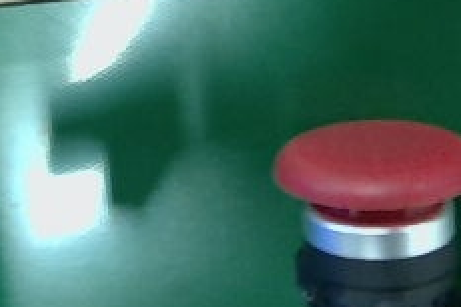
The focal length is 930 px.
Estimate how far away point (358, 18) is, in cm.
19.6
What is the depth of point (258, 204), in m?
0.201
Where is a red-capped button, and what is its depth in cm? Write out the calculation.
Pixel: (396, 168)
Opposite edges: (379, 120), (379, 210)
Size in the image = 210 - 120 = 90 px
Physical size ~ 2.0 cm
Distance from the camera = focal length * physical size / size in the image = 930 * 2.0 / 90 = 20.7 cm
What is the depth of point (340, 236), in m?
0.192
